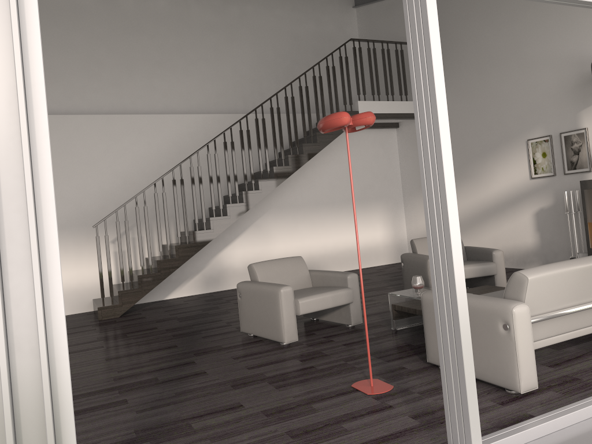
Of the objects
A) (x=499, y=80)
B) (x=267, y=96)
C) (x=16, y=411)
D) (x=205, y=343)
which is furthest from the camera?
(x=267, y=96)

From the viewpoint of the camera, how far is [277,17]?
10501 mm

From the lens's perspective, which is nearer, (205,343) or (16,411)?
(16,411)

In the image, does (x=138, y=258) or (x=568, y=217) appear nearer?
(x=568, y=217)

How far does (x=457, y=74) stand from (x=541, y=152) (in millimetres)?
2150

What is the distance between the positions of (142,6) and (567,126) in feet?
24.2

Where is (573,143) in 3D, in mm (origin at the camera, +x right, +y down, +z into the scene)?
(3727, -785, 6874)

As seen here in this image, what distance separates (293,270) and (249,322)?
738 mm

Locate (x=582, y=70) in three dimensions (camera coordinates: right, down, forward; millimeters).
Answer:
(3745, -1717, 6697)

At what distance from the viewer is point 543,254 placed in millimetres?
7463

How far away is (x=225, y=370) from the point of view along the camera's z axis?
4052 mm

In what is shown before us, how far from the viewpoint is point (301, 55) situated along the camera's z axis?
10.7 m

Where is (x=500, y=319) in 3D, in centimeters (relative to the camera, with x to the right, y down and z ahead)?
(120, 69, 300)

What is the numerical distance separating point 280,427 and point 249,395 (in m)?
0.61

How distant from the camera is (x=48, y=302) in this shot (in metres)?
1.50

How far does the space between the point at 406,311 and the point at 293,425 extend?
2.01 meters

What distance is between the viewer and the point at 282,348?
454 centimetres

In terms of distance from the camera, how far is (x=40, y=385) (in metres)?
1.48

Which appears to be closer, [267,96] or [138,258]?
[138,258]

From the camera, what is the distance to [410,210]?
10163mm

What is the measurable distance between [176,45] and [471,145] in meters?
5.63

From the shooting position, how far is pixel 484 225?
8441mm

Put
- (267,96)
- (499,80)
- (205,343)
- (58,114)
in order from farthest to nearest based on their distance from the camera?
(267,96)
(58,114)
(499,80)
(205,343)
